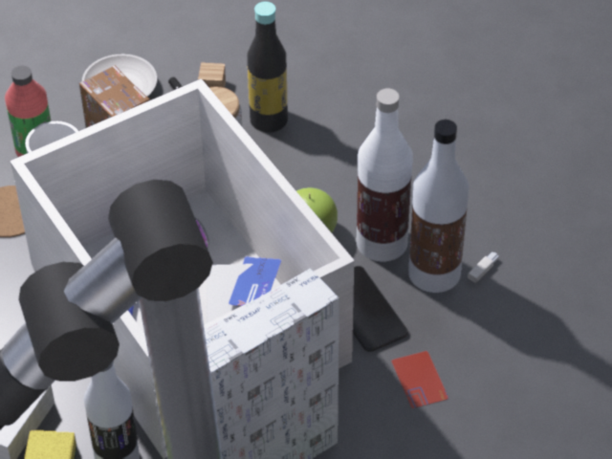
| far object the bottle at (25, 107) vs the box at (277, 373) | the bottle |
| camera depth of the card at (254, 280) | 7.7 feet |
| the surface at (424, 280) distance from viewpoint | 8.0 feet |
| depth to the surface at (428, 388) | 7.7 feet |
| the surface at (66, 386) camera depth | 7.7 feet |
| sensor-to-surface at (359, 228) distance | 8.1 feet |
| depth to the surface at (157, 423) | 7.2 feet |
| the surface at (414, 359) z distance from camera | 7.8 feet |
